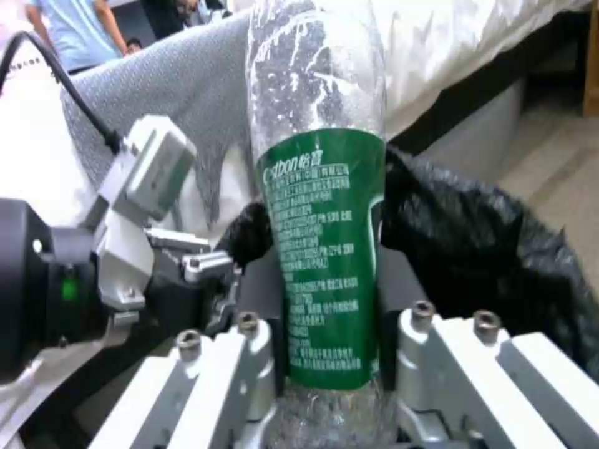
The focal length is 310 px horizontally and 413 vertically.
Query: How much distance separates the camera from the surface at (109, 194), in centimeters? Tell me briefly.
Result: Somewhere near 18.9 centimeters.
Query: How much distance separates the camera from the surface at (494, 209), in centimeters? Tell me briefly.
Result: Somewhere near 17.7 centimeters.
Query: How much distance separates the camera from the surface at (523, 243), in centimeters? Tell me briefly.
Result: Somewhere near 16.8 centimeters.
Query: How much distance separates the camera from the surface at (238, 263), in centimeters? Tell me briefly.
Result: Somewhere near 25.6 centimeters.
